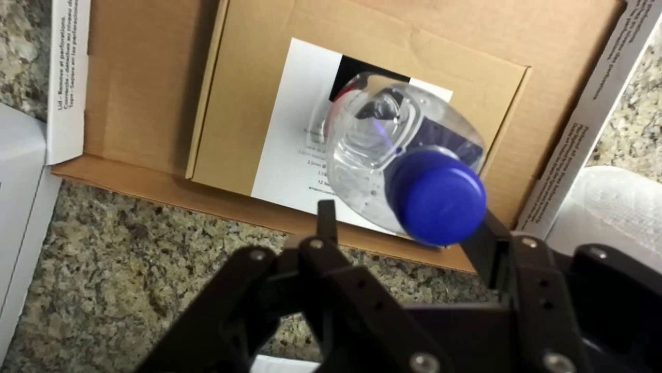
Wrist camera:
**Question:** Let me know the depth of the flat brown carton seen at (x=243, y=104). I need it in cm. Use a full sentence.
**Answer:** The estimated depth of the flat brown carton seen at (x=243, y=104) from the camera is 28.5 cm.

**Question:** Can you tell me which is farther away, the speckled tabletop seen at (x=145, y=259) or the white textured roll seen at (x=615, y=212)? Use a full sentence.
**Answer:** In this photo, of the speckled tabletop seen at (x=145, y=259) and the white textured roll seen at (x=615, y=212), the more distant one is the speckled tabletop.

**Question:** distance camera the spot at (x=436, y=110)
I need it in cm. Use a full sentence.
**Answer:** From the lens, the spot at (x=436, y=110) is about 16.4 cm away.

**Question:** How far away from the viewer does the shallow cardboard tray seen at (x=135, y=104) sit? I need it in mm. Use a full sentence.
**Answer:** The shallow cardboard tray seen at (x=135, y=104) appears at a camera distance of 305 mm.

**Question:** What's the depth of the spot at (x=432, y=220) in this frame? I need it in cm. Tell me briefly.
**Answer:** The spot at (x=432, y=220) is at a depth of 12.4 cm.

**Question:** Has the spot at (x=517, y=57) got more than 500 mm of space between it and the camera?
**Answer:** no

